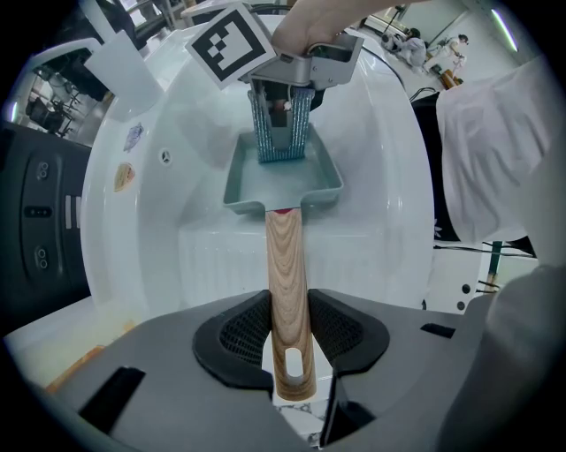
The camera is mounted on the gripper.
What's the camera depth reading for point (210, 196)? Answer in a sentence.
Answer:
The estimated depth of point (210, 196) from the camera is 0.225 m.
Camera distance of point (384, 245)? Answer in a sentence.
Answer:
Point (384, 245) sits 0.179 m from the camera.
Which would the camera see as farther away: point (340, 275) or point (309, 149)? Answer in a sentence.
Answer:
Checking point (340, 275) against point (309, 149), the farther from the camera turns out to be point (309, 149).
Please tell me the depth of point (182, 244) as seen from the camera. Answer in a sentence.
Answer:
The range from the camera to point (182, 244) is 0.158 m.
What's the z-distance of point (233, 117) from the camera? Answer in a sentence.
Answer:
Relative to the camera, point (233, 117) sits at a depth of 0.245 m.
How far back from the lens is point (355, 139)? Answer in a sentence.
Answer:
The estimated depth of point (355, 139) from the camera is 0.234 m.
